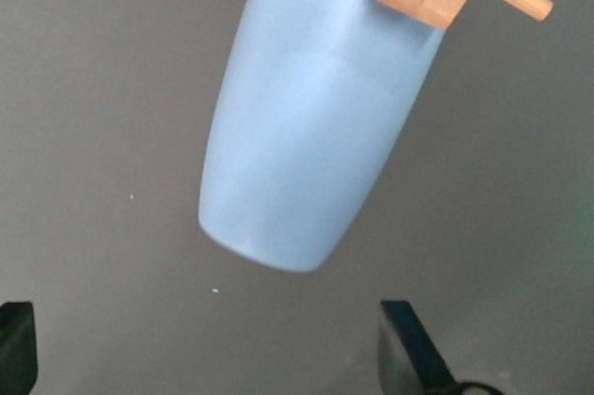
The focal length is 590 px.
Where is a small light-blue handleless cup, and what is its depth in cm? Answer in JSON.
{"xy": [326, 67], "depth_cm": 20.5}
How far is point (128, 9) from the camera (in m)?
0.531
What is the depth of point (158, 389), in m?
0.789
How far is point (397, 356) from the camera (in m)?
0.130
